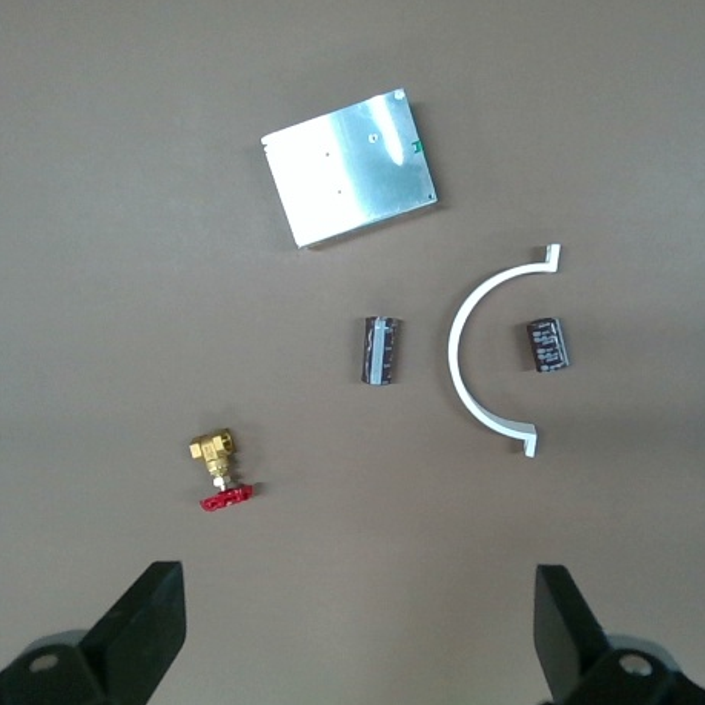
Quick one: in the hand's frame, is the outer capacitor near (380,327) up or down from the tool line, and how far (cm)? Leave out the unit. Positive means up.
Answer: +6.9
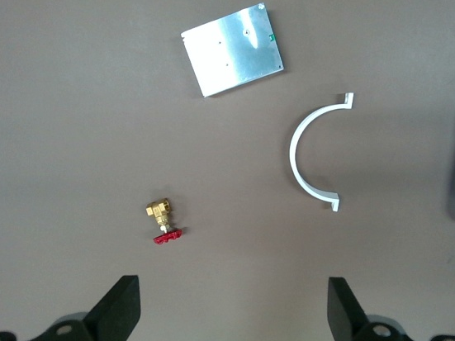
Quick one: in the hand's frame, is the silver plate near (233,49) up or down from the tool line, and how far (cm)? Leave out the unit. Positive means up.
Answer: +21.9
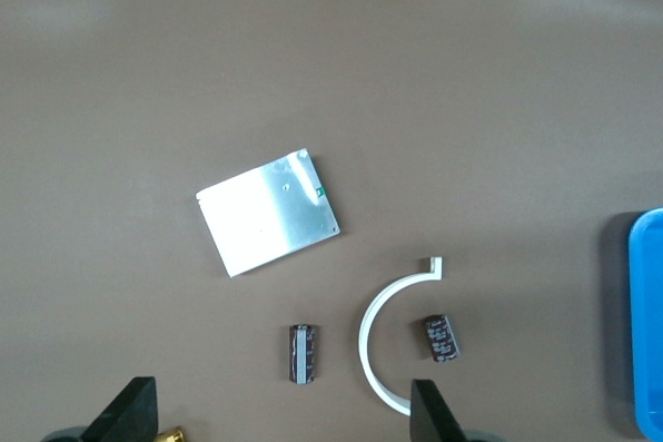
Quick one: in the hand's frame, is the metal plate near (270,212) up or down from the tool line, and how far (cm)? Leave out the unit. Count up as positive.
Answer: +6.5
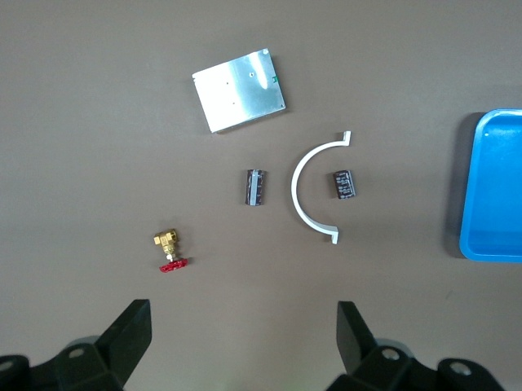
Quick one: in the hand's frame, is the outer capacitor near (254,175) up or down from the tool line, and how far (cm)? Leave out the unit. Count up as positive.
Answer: +6.9
